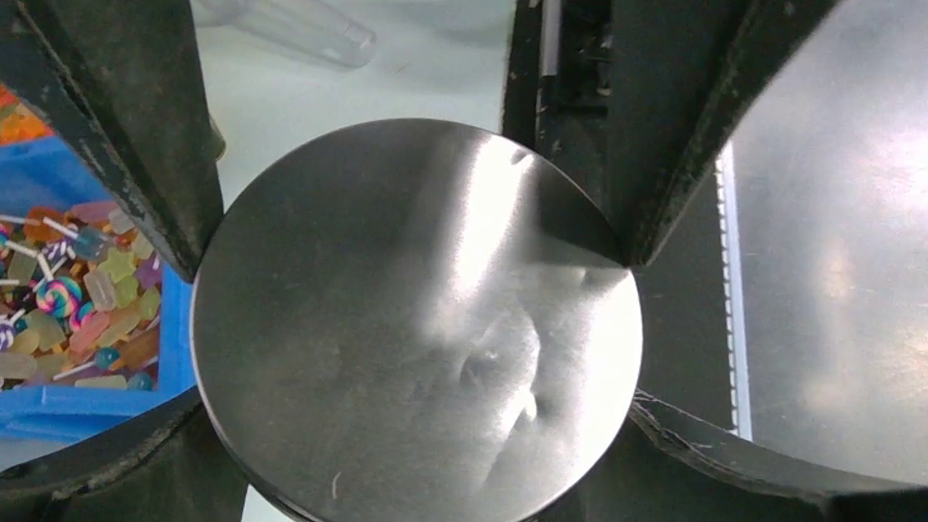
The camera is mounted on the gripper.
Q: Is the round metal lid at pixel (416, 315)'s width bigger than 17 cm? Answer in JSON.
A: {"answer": false}
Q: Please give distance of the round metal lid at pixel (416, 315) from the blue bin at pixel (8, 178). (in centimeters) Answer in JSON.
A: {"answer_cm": 32.5}
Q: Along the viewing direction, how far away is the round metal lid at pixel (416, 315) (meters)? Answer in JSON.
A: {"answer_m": 0.096}
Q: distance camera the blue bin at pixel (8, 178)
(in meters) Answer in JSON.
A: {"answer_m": 0.306}
